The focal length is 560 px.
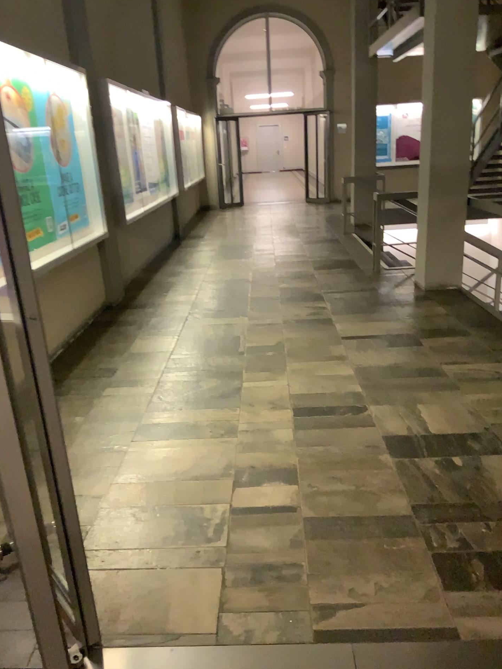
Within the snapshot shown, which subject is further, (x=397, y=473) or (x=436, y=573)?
(x=397, y=473)

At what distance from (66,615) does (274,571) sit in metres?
0.72

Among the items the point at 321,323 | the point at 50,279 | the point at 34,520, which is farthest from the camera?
the point at 321,323

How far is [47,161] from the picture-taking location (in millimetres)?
4271

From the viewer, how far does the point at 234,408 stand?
132 inches

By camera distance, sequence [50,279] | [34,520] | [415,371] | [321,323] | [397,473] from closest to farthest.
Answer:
[34,520]
[397,473]
[415,371]
[50,279]
[321,323]

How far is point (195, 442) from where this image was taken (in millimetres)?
2976

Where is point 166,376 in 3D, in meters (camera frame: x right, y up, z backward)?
(-0.59, -0.29, -3.87)

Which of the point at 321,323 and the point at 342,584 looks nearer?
the point at 342,584

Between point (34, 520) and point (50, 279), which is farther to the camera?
point (50, 279)

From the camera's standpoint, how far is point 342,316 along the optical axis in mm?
4884

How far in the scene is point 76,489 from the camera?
261cm

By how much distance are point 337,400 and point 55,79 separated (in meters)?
3.30

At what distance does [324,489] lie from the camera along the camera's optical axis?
250 centimetres

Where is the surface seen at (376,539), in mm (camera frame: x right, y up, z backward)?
(483, -788, -2158)

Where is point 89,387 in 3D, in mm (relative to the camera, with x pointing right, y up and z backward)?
(-1095, -358, -3801)

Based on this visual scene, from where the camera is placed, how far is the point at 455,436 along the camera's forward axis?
2879mm

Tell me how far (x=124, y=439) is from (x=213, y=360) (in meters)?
1.19

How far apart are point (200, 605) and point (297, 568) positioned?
0.37 m

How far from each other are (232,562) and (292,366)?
1956mm

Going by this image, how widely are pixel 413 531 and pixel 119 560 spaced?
1140 mm

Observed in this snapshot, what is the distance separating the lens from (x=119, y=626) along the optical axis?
182 cm

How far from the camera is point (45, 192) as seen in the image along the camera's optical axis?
4.27 meters
